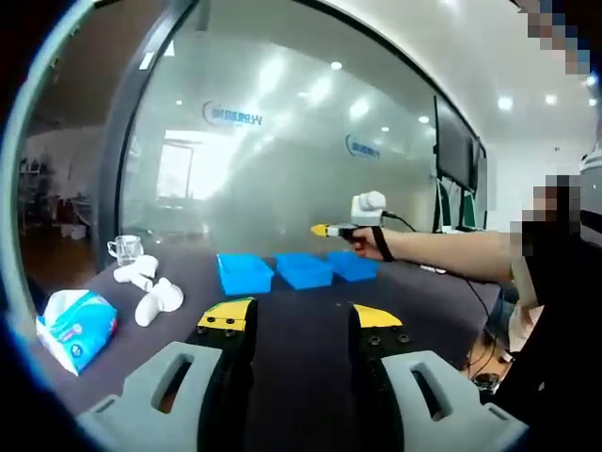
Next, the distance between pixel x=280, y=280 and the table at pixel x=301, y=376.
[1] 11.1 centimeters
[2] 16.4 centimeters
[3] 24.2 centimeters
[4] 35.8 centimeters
[4]
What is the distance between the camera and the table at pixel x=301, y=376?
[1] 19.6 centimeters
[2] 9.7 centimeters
[1]
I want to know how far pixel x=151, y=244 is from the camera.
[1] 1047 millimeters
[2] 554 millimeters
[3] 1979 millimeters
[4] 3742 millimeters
[2]
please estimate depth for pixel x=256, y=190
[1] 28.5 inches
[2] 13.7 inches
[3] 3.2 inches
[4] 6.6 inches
[1]
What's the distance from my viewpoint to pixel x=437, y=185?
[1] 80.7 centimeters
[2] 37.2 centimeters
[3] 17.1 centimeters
[1]
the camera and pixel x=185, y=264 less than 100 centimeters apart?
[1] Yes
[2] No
[1]
